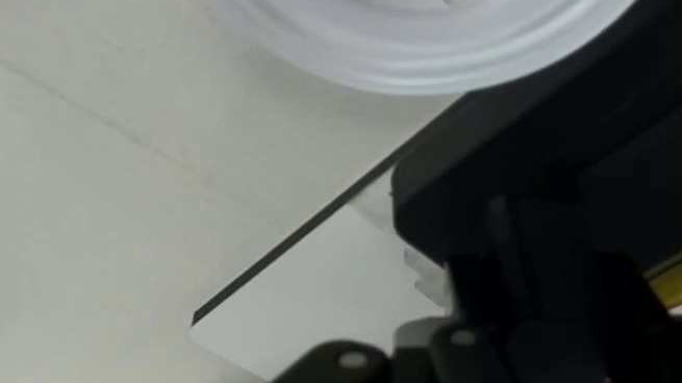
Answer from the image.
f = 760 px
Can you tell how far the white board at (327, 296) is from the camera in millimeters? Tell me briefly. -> About 223mm.
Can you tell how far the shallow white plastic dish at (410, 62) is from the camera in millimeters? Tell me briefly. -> About 155mm.
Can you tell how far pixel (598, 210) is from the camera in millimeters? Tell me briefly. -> About 170mm.
